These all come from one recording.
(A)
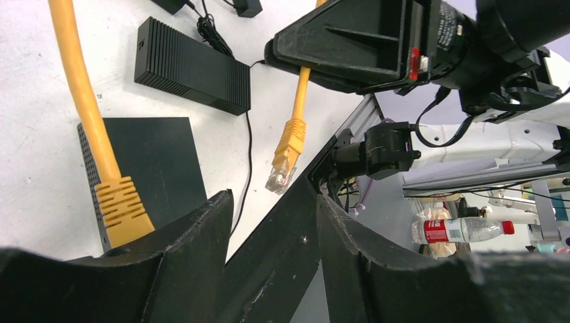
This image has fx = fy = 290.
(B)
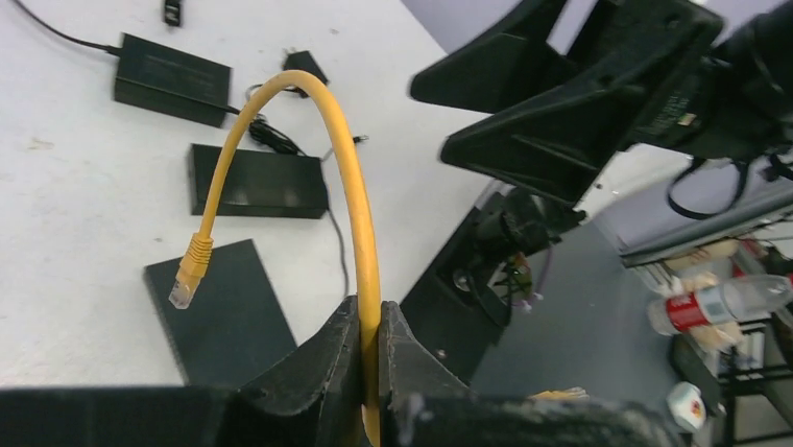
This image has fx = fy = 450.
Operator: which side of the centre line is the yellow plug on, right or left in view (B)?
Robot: Left.
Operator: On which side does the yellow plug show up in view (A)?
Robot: Left.
